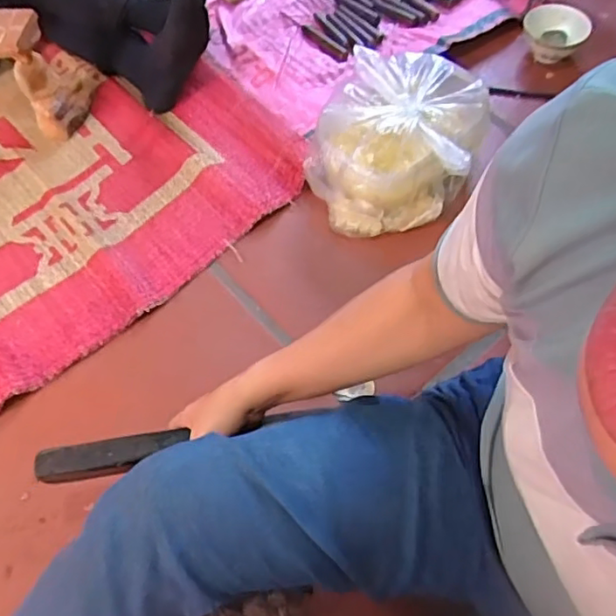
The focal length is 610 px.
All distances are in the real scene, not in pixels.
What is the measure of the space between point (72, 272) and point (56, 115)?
289 mm

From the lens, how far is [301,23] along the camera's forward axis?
3.676ft

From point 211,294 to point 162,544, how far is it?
0.447m

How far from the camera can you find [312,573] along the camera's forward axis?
478mm

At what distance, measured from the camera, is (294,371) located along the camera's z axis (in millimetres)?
551

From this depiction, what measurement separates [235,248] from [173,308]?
126mm

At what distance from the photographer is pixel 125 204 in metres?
0.938

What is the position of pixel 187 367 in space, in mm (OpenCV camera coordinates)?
(-158, 78, 793)

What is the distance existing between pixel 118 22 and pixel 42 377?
63.9 cm

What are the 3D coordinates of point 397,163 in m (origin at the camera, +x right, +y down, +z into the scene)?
(0.121, -0.193, 0.809)

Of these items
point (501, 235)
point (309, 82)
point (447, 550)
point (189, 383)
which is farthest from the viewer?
point (309, 82)

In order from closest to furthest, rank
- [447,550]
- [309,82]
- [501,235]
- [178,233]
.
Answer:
1. [501,235]
2. [447,550]
3. [178,233]
4. [309,82]

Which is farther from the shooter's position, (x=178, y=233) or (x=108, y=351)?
(x=178, y=233)

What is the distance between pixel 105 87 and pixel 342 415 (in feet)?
2.678

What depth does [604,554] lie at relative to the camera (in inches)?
11.67

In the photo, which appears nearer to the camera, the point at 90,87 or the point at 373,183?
the point at 373,183

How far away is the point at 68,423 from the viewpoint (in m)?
0.756

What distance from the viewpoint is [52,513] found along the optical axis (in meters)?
0.709

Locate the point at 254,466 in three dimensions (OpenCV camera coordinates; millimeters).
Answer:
(-41, 122, 471)

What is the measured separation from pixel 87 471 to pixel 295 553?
10.01 inches

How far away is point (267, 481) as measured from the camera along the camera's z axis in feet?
1.532

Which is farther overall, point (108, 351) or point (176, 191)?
point (176, 191)

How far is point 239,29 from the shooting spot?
110.8 centimetres
